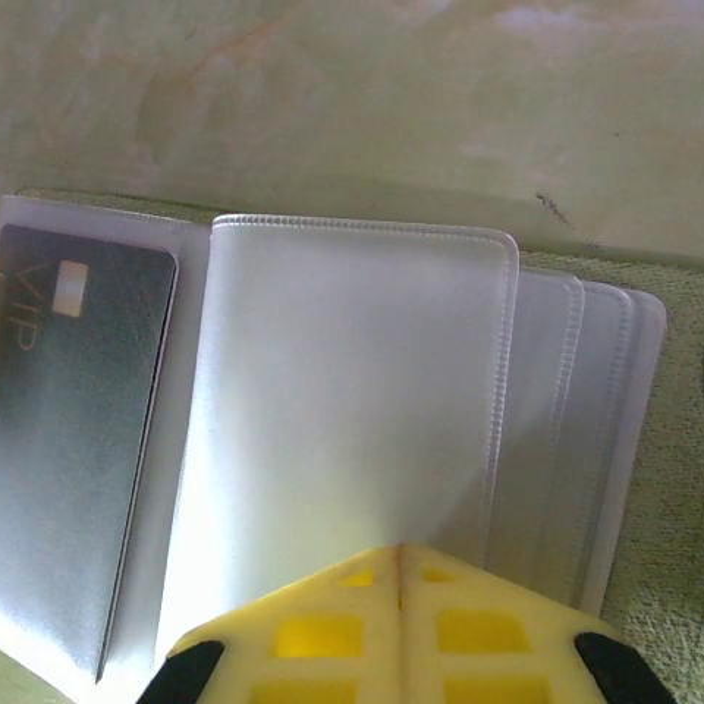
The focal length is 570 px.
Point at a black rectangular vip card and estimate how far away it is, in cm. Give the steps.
Pixel: (77, 316)
Edges: (12, 654), (90, 240)
Size in the image = sqrt((90 - 12)**2 + (654 - 240)**2) = 421 px
Real size ~ 9.1 cm
Distance from the camera = focal length * real size / size in the image = 570 * 9.1 / 421 = 12.3 cm
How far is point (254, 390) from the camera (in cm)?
10.0
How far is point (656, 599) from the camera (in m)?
0.085
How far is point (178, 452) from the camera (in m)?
0.107
